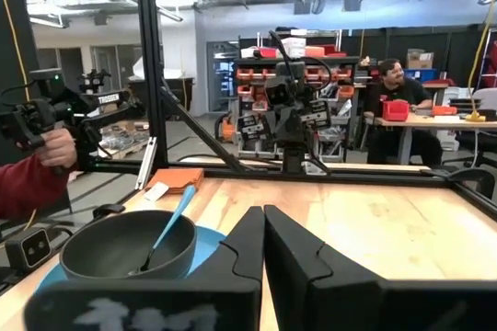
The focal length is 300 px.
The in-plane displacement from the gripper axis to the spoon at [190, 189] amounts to 68 mm to the left and 120 mm down.
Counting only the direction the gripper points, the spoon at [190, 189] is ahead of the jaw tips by 283 mm.
